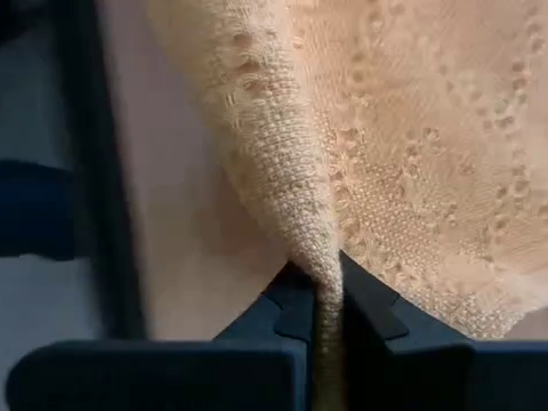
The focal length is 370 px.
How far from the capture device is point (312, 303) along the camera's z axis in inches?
2.78

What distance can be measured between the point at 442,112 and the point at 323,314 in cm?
9.6

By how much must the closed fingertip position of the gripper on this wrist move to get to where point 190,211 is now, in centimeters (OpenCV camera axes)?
(-4.7, -1.7, 2.8)

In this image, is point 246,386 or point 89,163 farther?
point 89,163

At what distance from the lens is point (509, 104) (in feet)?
0.452

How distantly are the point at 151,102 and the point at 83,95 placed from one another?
0.023m

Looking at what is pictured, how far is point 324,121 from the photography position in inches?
4.83

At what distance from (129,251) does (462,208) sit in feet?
0.410

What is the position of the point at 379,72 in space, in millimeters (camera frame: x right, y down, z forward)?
(37, -47, 128)

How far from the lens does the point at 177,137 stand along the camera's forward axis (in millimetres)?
134

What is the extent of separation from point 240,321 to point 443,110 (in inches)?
4.43

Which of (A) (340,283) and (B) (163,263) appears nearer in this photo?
(A) (340,283)

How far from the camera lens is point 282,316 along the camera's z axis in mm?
65

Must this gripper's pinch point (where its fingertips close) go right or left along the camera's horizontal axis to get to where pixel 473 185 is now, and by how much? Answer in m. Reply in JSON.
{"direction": "right", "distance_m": 0.059}

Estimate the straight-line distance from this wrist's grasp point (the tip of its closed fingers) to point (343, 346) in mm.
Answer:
34

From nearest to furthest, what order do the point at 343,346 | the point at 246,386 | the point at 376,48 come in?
1. the point at 246,386
2. the point at 343,346
3. the point at 376,48

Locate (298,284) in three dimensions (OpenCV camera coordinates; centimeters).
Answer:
(0.5, 1.7, 7.8)

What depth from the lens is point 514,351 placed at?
33 millimetres

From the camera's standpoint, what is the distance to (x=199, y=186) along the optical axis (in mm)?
135

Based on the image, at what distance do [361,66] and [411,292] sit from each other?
7.9 cm

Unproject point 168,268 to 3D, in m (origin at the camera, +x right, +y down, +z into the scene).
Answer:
(-0.039, 0.023, 0.138)

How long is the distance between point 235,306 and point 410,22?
12.2 centimetres

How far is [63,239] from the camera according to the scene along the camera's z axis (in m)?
0.136

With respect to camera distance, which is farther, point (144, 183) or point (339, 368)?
point (144, 183)

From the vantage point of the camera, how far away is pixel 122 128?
0.133 meters

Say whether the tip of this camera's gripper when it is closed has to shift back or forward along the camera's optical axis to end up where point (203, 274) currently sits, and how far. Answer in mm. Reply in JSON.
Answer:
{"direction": "forward", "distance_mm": 30}

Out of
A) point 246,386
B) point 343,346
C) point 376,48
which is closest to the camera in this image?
point 246,386
